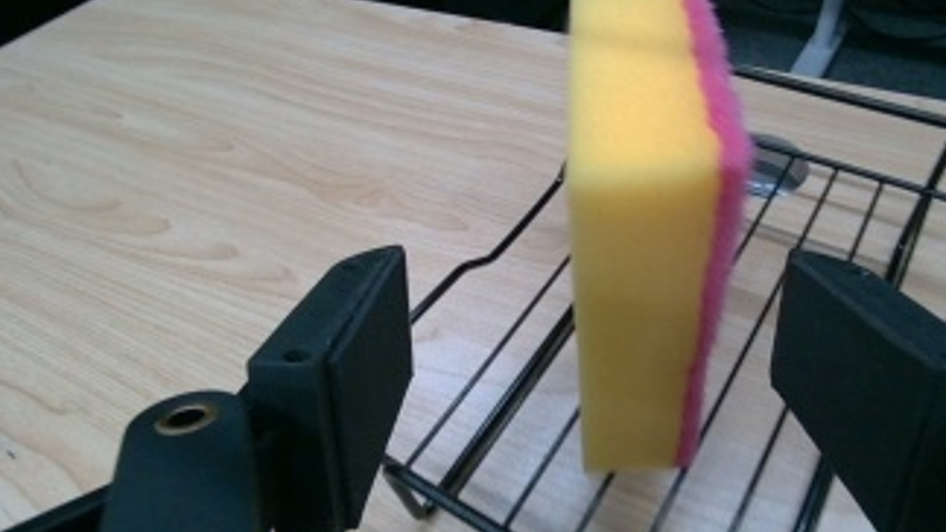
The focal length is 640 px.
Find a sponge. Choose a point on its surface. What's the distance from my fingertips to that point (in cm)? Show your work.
Where the fingertips would meet: pixel (592, 308), depth ~ 11.2 cm
Sponge: pixel (661, 150), depth ~ 10.2 cm
Forward = object depth - fingertip depth = 10.2 - 11.2 = -1.0 cm
Right of the fingertips ~ 1.0 cm
Down from the fingertips ~ -2.6 cm
Total distance = sqrt(forward**2 + right**2 + down**2) = sqrt((-1.0)**2 + 1.0**2 + (-2.6)**2) = 3.0 cm
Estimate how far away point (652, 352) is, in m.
0.132
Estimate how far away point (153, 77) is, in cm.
42.9
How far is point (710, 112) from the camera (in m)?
0.106
